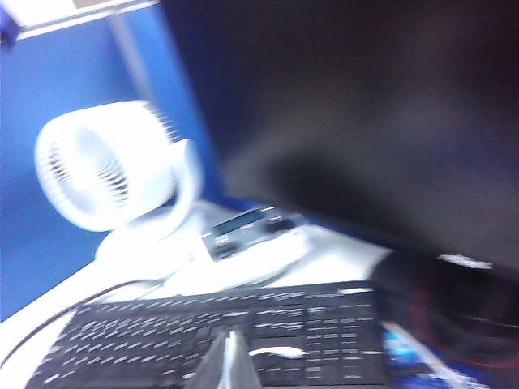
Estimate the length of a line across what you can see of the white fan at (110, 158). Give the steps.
True size ≈ 25.8 cm
Opposite edges: (72, 112), (171, 232)
Size in pixels = √((171 − 72)² + (232 − 112)²) = 156 px
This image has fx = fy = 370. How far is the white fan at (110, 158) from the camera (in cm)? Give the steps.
Depth = focal length × true size / size in pixels = 370 × 25.8 / 156 = 61.2 cm
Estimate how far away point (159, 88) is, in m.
0.76
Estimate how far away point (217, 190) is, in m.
0.79
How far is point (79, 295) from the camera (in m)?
0.69
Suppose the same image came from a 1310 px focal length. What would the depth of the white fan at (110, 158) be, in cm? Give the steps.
Depth = focal length × true size / size in pixels = 1310 × 25.8 / 156 = 216.7 cm
